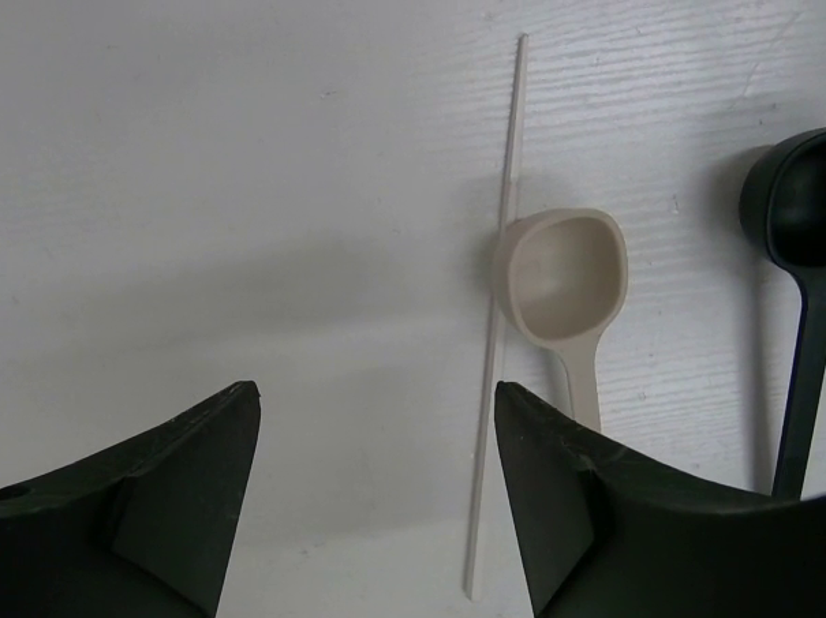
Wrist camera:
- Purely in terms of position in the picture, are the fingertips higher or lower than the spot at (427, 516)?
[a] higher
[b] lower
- [a] higher
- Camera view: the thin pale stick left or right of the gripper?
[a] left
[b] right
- [b] right
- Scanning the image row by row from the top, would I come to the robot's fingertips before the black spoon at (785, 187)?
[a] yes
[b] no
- [b] no
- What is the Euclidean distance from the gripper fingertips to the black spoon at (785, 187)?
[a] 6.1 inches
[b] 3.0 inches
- [a] 6.1 inches
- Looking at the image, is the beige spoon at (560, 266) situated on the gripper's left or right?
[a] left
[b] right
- [b] right
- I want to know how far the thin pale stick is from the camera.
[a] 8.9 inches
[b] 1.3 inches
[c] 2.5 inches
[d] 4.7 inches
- [a] 8.9 inches
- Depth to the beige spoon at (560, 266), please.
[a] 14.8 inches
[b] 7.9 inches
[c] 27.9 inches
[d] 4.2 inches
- [b] 7.9 inches
